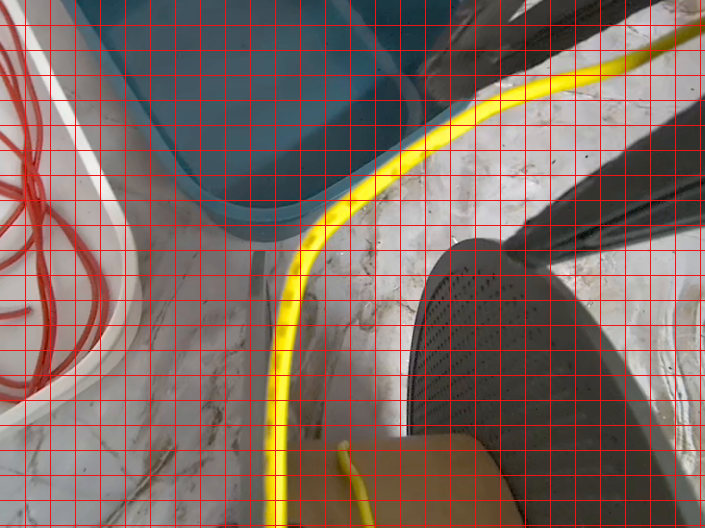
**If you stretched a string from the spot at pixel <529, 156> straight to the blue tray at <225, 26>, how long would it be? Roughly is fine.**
Just about 192 mm.

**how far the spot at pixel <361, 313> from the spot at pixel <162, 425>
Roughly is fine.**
Around 114 mm.

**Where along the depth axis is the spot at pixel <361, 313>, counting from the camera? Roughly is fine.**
Around 286 mm.

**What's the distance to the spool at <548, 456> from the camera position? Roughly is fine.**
I'd estimate 120 mm.

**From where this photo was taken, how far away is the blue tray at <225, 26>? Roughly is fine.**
Roughly 315 mm from the viewpoint.

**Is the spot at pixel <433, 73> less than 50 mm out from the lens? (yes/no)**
No

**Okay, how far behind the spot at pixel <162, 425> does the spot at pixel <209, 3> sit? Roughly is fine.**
The spot at pixel <209, 3> is farther by 62 mm.

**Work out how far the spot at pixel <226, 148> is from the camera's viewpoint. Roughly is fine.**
292 mm or so.

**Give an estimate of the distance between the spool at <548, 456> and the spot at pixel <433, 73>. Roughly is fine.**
They're about 83 mm apart.

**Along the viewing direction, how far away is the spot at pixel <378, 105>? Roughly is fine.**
Looks like 316 mm.

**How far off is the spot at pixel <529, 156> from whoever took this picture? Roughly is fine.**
About 326 mm.

